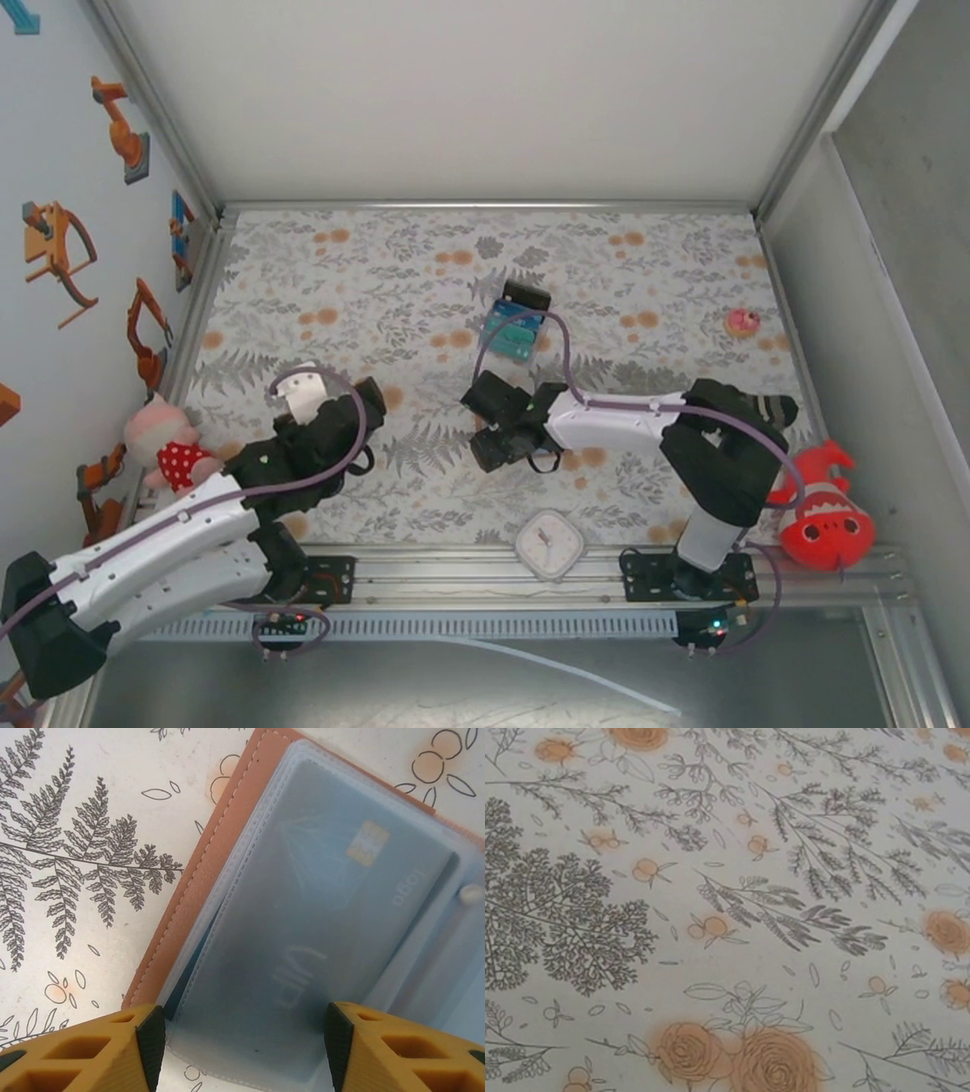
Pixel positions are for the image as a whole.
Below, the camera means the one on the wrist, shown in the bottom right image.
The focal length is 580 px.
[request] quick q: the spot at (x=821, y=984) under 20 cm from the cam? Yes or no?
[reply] no
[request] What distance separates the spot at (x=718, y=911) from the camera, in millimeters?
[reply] The spot at (x=718, y=911) sits about 302 mm away.
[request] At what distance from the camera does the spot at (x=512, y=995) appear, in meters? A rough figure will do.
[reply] I'd estimate 0.25 m.
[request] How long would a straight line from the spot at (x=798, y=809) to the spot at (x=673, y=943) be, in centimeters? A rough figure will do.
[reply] Approximately 13 cm.
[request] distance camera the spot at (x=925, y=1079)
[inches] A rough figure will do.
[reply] The depth is 11 in.
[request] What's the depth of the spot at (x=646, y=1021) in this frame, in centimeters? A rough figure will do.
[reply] About 26 cm from the camera.
